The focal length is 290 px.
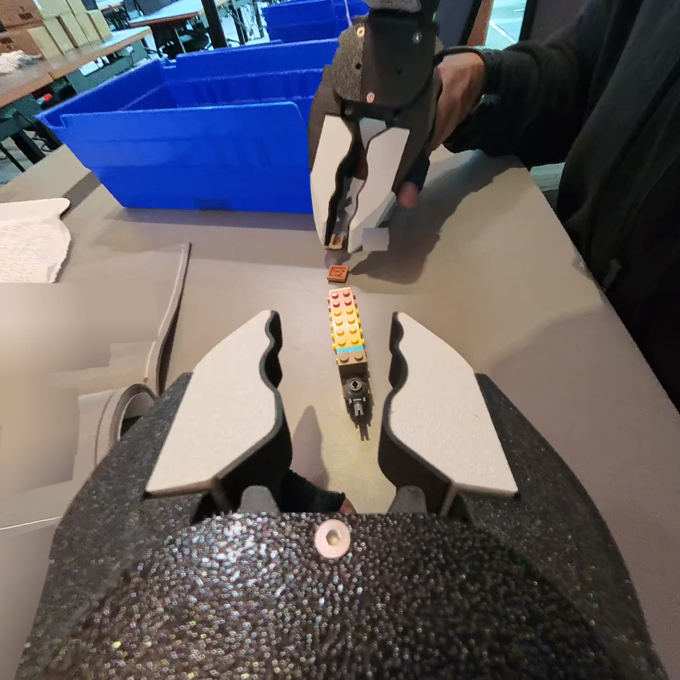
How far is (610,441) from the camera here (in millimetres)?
159

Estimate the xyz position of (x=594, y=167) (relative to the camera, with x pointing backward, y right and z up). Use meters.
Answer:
(-0.233, 0.201, 0.137)

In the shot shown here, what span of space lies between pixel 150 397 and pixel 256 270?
0.458 ft

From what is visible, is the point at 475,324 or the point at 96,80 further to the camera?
the point at 96,80

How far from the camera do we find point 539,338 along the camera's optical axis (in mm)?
201

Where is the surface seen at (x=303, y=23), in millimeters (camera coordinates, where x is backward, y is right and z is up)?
(-644, -82, 701)

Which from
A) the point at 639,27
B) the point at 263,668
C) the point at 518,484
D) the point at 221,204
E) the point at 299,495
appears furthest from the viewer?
the point at 221,204

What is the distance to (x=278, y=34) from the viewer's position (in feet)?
2.33

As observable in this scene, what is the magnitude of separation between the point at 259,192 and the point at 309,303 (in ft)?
0.51

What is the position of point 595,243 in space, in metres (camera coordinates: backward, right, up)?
(-0.232, 0.201, 0.076)

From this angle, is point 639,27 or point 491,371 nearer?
point 491,371

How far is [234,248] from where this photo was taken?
0.30 meters

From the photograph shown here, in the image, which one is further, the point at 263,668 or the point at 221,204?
the point at 221,204

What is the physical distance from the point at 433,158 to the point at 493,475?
405mm

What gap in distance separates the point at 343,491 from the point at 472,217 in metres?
0.27

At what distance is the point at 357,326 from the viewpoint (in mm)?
182

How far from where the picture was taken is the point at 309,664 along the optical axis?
0.122ft

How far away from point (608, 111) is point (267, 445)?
332 millimetres

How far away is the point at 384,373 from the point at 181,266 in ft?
0.74

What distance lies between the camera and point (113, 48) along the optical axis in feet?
6.13

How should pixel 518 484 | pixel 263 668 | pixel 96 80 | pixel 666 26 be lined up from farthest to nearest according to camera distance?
pixel 96 80 → pixel 666 26 → pixel 518 484 → pixel 263 668

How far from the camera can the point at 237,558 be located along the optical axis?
0.151 feet

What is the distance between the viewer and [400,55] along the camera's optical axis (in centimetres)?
19.6
